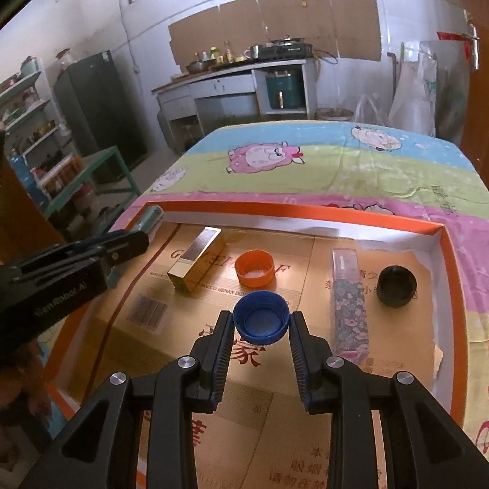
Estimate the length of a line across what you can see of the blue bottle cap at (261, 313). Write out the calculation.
Actual size: about 3.0 cm
Opposite edges: (258, 290), (266, 345)
Apparent size = sqrt((266 - 258)^2 + (345 - 290)^2) = 56 px
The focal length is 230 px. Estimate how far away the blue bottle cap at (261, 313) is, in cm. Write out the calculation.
Distance = focal length * actual size / apparent size = 230 * 3.0 / 56 = 12.3 cm
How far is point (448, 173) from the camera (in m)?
0.24
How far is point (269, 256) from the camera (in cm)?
17.8
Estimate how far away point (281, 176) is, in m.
0.28
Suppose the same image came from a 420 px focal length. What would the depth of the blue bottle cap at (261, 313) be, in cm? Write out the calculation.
Distance = focal length * actual size / apparent size = 420 * 3.0 / 56 = 22.5 cm
